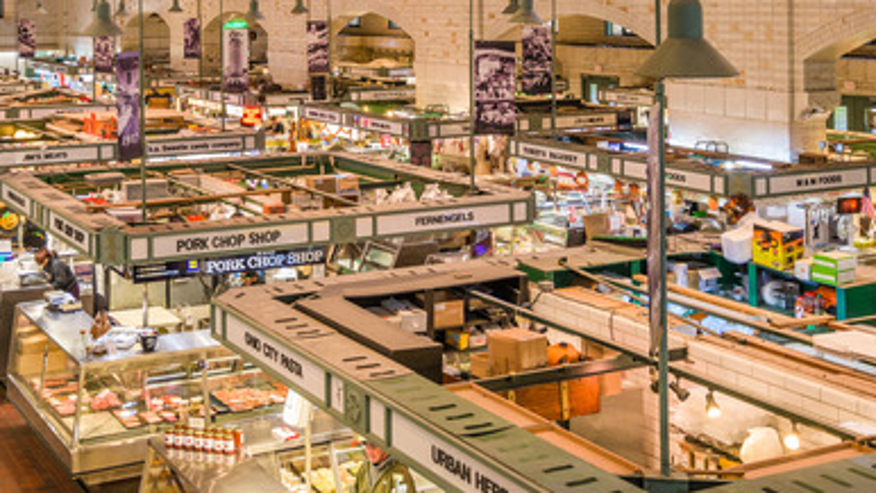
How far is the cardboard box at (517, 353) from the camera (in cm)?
565.2
